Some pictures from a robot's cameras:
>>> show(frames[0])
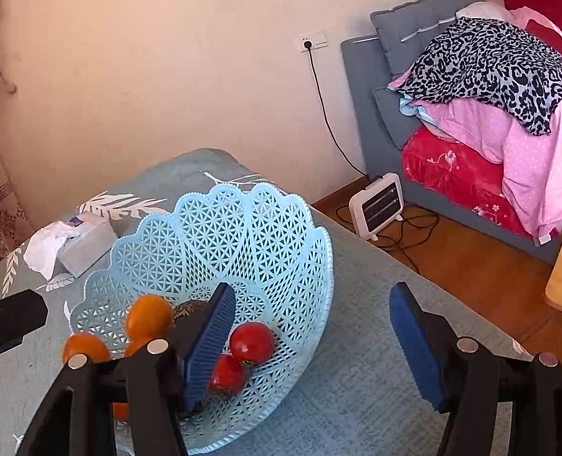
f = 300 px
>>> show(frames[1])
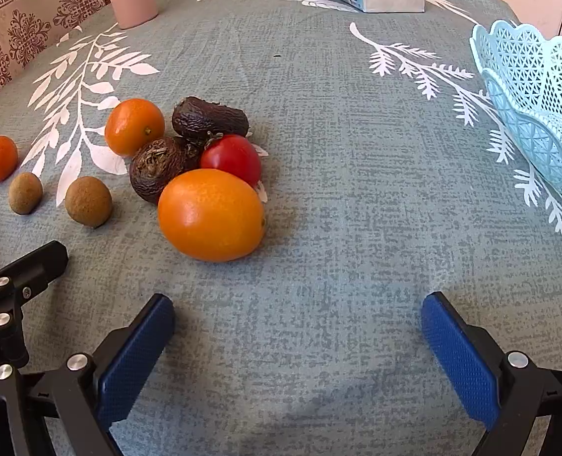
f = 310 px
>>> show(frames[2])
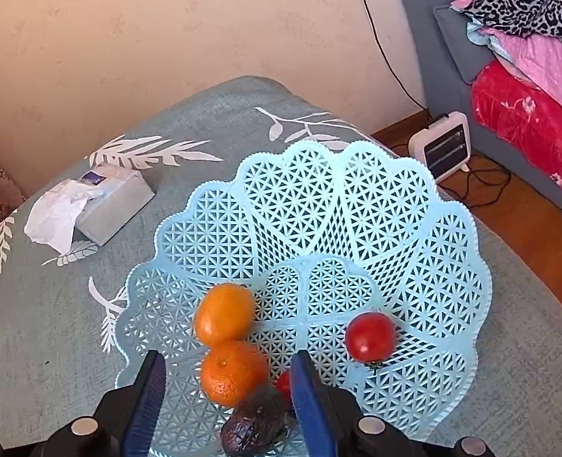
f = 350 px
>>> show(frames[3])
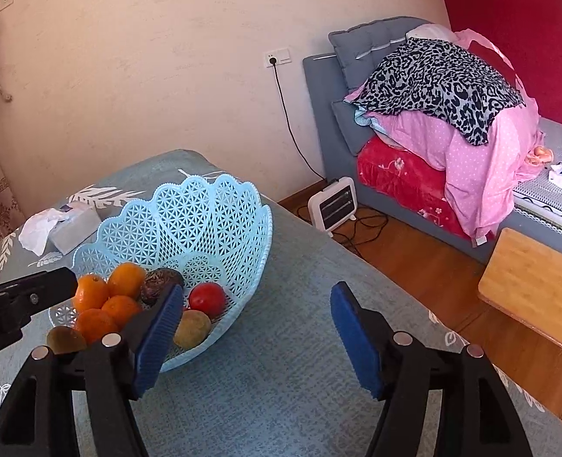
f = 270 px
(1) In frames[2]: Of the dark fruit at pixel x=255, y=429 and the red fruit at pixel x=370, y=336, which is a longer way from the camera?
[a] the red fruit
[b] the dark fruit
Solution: a
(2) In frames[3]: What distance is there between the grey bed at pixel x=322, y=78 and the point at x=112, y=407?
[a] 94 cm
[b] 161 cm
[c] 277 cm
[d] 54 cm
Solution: b
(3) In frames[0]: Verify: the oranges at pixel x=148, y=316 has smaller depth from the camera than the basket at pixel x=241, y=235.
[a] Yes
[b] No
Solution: a
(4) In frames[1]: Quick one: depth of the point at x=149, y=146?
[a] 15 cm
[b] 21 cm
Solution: a
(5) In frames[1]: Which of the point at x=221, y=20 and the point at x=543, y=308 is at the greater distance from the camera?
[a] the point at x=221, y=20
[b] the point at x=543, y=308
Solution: a
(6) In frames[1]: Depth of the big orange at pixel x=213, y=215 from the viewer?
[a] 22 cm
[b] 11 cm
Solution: b
